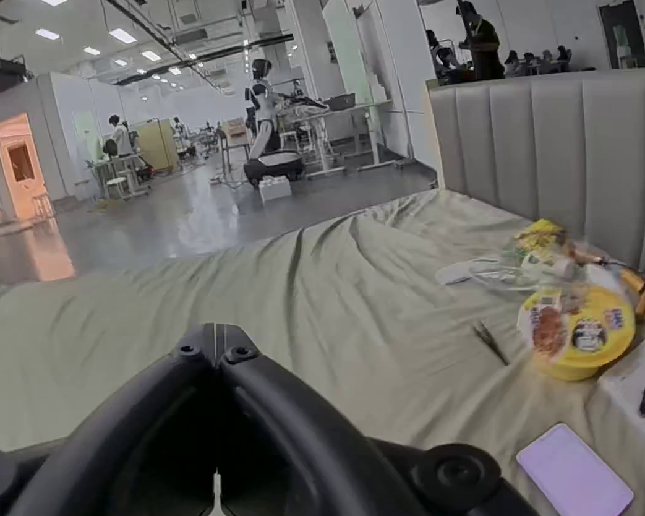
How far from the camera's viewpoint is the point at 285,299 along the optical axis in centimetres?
69.8

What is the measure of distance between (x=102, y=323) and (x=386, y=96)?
3.571 meters

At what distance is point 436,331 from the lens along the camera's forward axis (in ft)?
1.716

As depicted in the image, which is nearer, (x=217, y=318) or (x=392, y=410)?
(x=392, y=410)

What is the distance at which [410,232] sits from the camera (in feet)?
2.543

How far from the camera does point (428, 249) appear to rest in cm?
70.2

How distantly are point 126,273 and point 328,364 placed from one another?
0.785m

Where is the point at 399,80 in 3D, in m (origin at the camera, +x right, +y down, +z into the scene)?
(0.811, -1.595, 3.018)

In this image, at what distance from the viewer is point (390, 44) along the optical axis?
2.828 meters

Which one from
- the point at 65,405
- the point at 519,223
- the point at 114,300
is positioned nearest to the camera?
the point at 65,405

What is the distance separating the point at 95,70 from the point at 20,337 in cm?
683.5

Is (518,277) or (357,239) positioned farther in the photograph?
(357,239)

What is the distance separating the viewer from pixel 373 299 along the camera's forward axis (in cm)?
62.9

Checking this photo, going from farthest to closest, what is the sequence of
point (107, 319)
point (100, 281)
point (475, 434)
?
point (100, 281)
point (107, 319)
point (475, 434)

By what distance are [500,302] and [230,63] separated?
6705mm

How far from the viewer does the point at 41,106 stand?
15.314ft

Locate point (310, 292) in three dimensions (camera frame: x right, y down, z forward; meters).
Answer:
(-0.023, 0.068, 0.697)

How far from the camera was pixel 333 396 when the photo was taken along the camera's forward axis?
0.472m

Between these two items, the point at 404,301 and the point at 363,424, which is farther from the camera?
the point at 404,301

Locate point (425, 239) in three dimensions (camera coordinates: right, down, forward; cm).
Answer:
(21.7, -3.1, 73.6)

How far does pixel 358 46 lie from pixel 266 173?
5.489ft

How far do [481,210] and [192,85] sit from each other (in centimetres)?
656.6

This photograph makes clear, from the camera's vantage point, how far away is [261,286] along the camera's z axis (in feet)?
2.506
